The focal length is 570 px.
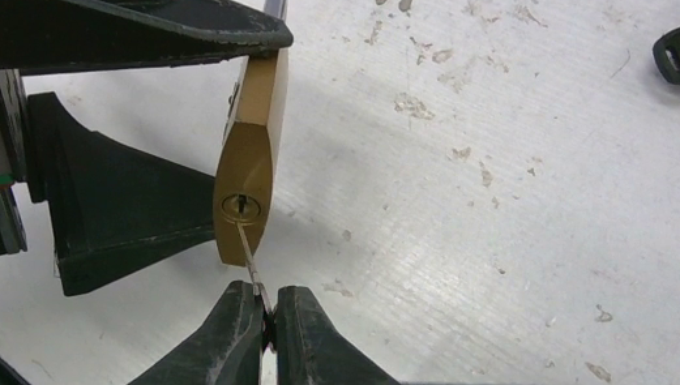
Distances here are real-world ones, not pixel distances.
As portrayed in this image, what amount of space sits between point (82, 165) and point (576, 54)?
236 millimetres

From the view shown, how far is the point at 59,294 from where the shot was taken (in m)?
0.287

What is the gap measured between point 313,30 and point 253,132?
188mm

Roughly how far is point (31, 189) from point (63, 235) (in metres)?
0.041

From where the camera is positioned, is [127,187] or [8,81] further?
[127,187]

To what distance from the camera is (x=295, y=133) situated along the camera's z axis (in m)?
0.300

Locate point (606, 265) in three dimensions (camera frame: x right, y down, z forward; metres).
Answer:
(0.115, 0.032, 0.256)

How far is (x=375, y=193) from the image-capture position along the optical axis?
0.282m

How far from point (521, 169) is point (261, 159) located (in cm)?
16.2

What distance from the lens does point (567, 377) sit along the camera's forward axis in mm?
242

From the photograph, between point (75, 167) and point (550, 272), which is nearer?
point (75, 167)

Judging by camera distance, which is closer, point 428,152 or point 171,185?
point 171,185

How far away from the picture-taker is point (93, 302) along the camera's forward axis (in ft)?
0.928

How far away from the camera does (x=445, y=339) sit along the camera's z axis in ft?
0.832

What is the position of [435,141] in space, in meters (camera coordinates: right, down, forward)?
(0.046, -0.025, 0.288)

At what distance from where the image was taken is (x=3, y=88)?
0.140 meters

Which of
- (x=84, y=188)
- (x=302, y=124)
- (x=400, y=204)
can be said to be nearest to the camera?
(x=84, y=188)

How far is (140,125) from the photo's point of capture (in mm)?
316

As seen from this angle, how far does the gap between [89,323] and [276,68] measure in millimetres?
192

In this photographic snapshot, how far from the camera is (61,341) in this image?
0.278 metres

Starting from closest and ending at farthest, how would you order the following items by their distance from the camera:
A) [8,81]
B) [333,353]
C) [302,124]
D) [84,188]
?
[333,353] < [8,81] < [84,188] < [302,124]

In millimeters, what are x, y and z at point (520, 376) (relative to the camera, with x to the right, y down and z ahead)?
(76, 78, 244)

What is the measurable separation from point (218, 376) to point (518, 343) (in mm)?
195
